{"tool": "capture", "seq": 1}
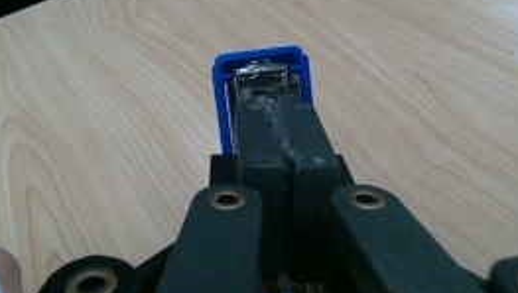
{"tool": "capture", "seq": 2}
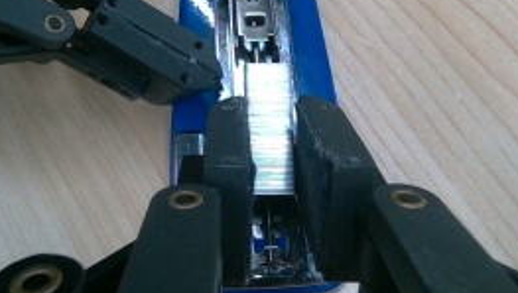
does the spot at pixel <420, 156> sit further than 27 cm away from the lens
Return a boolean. false
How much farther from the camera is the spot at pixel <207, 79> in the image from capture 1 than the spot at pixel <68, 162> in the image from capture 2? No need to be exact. 13 cm
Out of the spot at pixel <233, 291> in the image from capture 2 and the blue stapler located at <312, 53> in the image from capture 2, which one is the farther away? the blue stapler located at <312, 53> in the image from capture 2
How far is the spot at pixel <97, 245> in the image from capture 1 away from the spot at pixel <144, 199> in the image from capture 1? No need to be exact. 3 cm
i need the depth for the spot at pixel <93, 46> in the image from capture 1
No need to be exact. 32 cm
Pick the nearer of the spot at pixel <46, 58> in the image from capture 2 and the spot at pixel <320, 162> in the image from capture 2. the spot at pixel <320, 162> in the image from capture 2
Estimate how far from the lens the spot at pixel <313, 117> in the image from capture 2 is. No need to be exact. 9 cm
